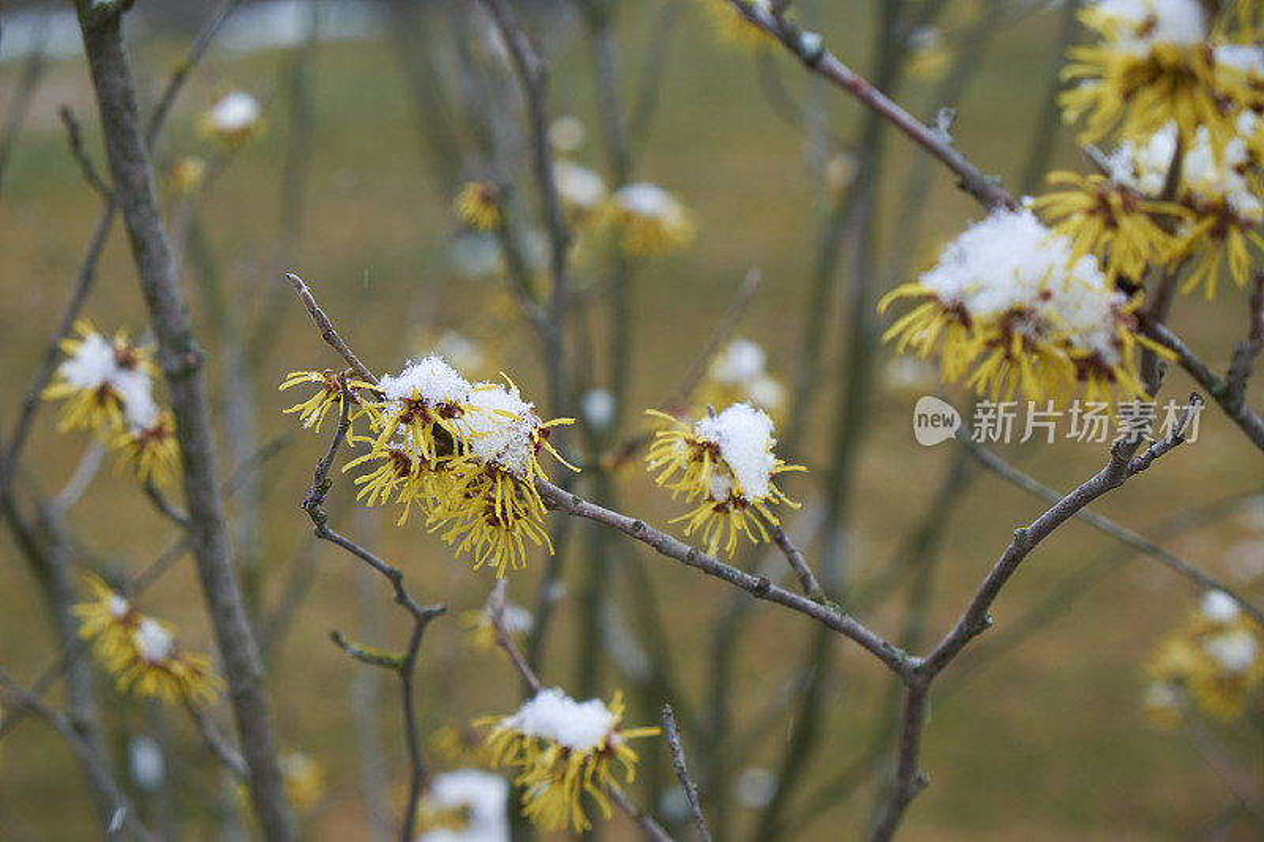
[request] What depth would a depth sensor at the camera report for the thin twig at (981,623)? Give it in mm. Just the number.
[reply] 259
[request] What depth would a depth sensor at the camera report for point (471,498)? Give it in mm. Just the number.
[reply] 236
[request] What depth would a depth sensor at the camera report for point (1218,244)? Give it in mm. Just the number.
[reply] 223
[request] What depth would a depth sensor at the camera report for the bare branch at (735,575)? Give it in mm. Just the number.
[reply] 244
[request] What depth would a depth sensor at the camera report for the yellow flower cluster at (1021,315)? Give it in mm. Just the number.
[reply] 228
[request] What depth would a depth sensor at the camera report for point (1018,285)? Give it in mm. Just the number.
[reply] 227
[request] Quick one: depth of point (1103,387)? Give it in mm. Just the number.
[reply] 226
